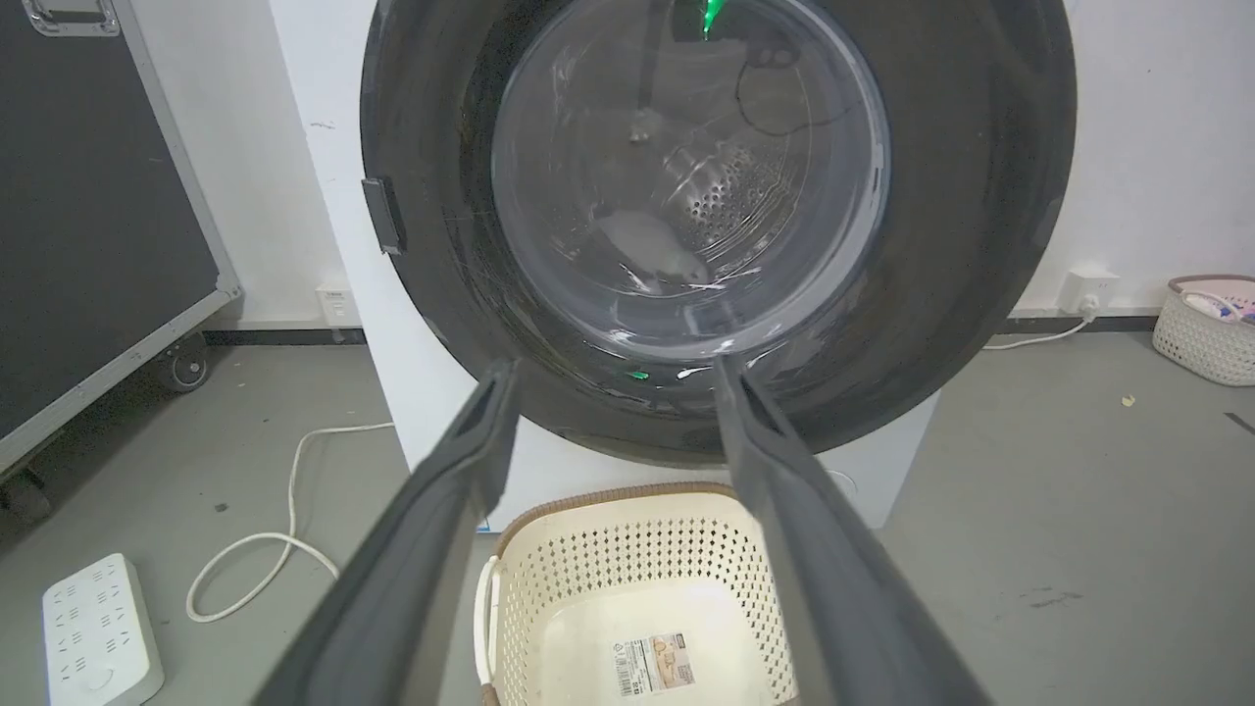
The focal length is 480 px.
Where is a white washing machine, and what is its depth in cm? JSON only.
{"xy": [694, 179], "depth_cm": 44.1}
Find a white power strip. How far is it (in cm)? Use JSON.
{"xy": [106, 673], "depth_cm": 49.5}
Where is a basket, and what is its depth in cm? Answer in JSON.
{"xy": [625, 596], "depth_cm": 59.4}
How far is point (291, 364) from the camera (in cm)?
109.5
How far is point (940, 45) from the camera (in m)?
0.30
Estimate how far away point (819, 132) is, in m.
0.40
